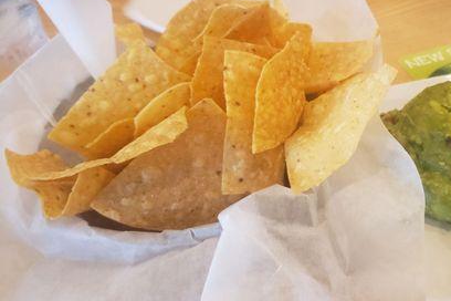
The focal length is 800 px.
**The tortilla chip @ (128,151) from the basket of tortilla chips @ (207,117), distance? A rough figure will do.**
47 millimeters

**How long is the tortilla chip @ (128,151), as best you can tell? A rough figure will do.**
86 millimeters

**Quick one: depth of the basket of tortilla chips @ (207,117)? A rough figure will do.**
441 millimeters

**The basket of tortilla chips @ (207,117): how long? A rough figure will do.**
218 millimeters

